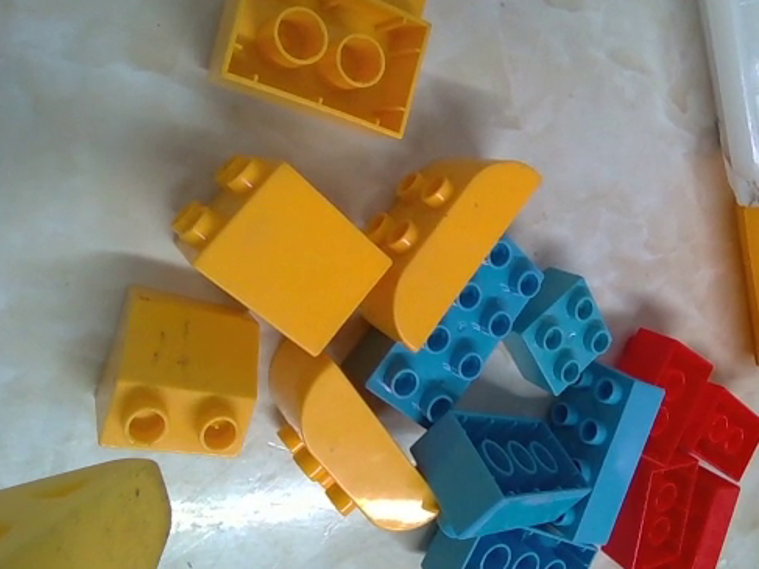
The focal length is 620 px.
Input: If the long yellow lego at (334, 437) tows the yellow brick at (178, 382) behind it, which way is the pair heading in the image, left or right?
a: right b: left
Output: a
Input: Between the claim that the blue brick at (497, 473) is further left than the yellow brick at (178, 382) and the claim that the yellow brick at (178, 382) is further left than the blue brick at (497, 473), which is correct, the first claim or the second claim?
a: the first claim b: the second claim
Output: b
Input: Which way would a fan aimed from the blue brick at (497, 473) at the long yellow lego at (334, 437) push the air, right or left as seen by the camera?
a: left b: right
Output: a
